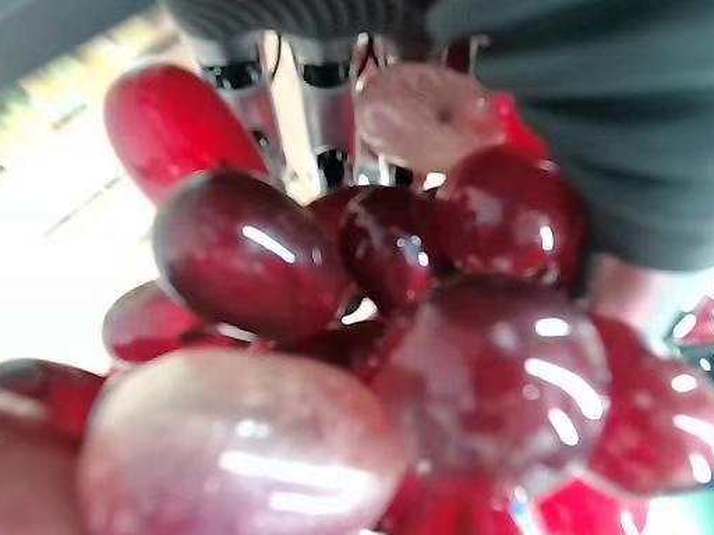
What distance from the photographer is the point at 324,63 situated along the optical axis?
0.132 metres

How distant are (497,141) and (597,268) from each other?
4.4 cm

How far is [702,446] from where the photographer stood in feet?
0.216

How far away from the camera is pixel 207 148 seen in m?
0.103

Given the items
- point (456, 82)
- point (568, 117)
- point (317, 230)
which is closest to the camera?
point (568, 117)

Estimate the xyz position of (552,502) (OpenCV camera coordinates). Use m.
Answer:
(0.043, 0.052, 0.088)

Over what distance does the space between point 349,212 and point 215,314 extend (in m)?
0.036

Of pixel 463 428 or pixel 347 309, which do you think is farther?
pixel 347 309

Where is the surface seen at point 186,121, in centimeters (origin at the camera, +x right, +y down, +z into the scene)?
(-3.7, -3.1, 10.2)

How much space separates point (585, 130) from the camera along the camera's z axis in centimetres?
5.6

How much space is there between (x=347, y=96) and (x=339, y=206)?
5.5 centimetres

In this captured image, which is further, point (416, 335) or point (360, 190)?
point (360, 190)

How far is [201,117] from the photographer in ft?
0.342

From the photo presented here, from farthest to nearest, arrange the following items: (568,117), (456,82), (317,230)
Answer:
(456,82) → (317,230) → (568,117)

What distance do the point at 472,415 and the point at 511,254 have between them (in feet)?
0.098

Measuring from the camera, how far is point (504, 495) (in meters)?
0.061

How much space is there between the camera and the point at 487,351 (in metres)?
0.060

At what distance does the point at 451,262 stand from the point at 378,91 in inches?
1.83

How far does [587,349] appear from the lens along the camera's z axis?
6.3cm

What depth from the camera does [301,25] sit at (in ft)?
0.287

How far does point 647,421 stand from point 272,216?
2.79 inches

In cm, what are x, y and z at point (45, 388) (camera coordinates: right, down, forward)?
(-4.3, 1.7, 6.2)

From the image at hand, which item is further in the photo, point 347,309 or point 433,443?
point 347,309
